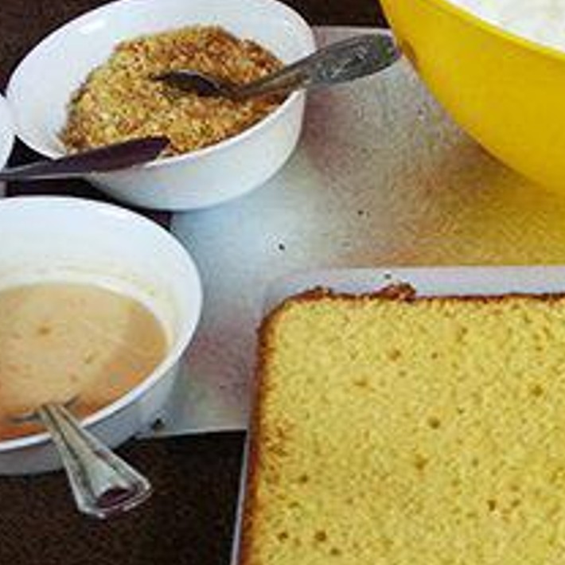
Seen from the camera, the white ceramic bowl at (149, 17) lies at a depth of 0.743 m.
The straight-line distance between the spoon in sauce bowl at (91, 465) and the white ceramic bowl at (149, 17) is 0.244 m.
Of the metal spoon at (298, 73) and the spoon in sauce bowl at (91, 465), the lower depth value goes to the spoon in sauce bowl.
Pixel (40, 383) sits 0.617 m from the camera.
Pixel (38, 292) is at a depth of 0.651 m.
